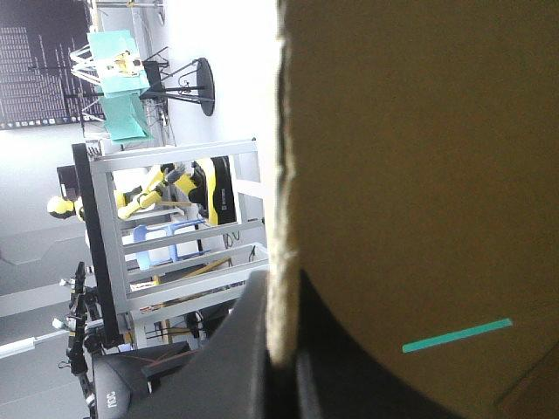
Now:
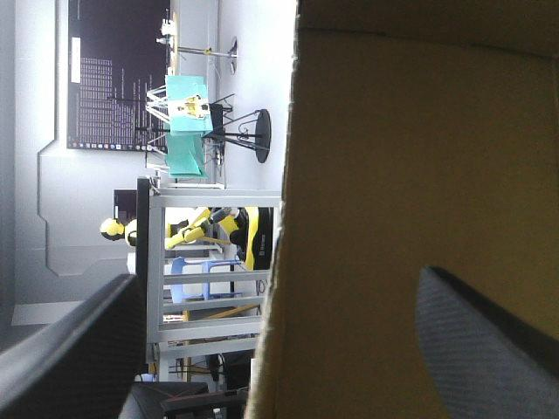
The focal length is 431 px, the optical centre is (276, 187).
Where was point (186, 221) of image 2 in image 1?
[139, 187]
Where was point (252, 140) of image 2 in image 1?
[195, 92]
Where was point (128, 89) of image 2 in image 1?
[51, 57]
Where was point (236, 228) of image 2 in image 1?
[193, 186]
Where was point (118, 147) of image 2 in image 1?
[51, 121]
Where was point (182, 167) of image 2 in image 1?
[124, 131]
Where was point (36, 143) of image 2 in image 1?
out of view
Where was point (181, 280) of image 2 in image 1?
[145, 247]
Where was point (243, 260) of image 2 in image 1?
[206, 218]
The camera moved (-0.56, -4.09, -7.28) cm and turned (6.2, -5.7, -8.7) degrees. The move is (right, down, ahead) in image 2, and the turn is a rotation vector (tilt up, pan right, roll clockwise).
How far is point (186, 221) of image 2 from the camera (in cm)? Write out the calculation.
Same point in image 1: (139, 187)
Lens distortion: small
With the camera's turn undone = (139, 187) rotated by (-6.2, 5.7, 8.7) degrees = (182, 216)
Shift in y = 216 - 221 = -5 px, too small to triangulate
Depth ≈ 339.3 cm
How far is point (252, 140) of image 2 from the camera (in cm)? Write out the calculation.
Same point in image 1: (195, 92)
Lens distortion: small
With the camera's turn undone = (195, 92) rotated by (-6.2, 5.7, 8.7) degrees = (251, 133)
Shift in y = 133 - 140 = -7 px, too small to triangulate
Depth ≈ 374.9 cm
